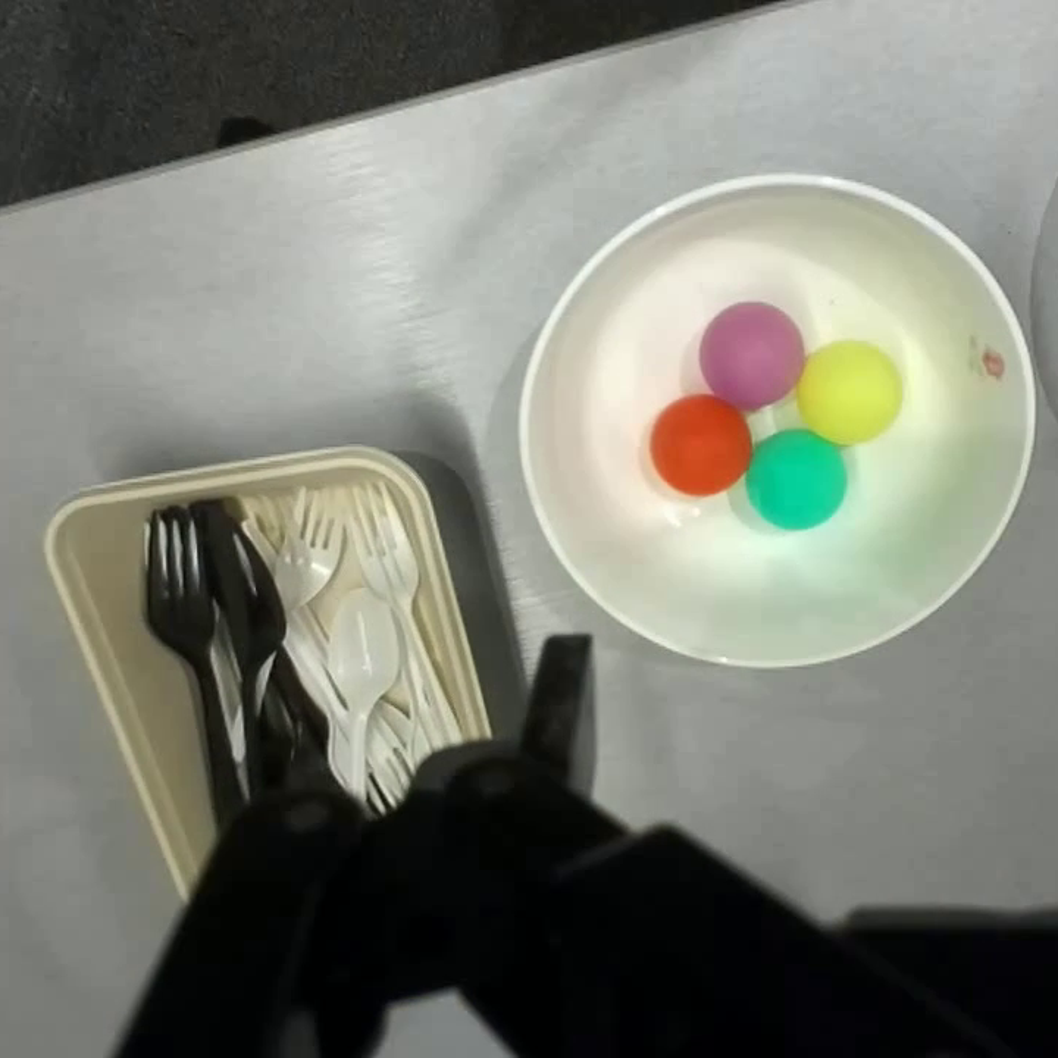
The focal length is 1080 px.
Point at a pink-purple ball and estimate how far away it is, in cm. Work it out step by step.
Pixel: (754, 357)
Endpoints: (704, 332), (798, 379)
Span in the image = √((798 - 704)² + (379 - 332)²) = 105 px
True span ≈ 4.0 cm
Depth = focal length × true span / span in the image = 1080 × 4.0 / 105 = 41.1 cm
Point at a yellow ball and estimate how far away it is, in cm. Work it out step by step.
Pixel: (851, 393)
Endpoints: (795, 393), (902, 393)
Span in the image = 902 - 795 = 107 px
True span ≈ 4.0 cm
Depth = focal length × true span / span in the image = 1080 × 4.0 / 107 = 40.4 cm
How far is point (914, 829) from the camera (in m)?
0.53
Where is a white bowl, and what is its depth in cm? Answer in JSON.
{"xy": [814, 610], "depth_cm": 43.1}
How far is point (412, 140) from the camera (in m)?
0.41
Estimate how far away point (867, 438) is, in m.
0.42
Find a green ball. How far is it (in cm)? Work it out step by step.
Pixel: (798, 481)
Endpoints: (745, 480), (848, 480)
Span in the image = 848 - 745 = 103 px
True span ≈ 4.1 cm
Depth = focal length × true span / span in the image = 1080 × 4.1 / 103 = 43.0 cm
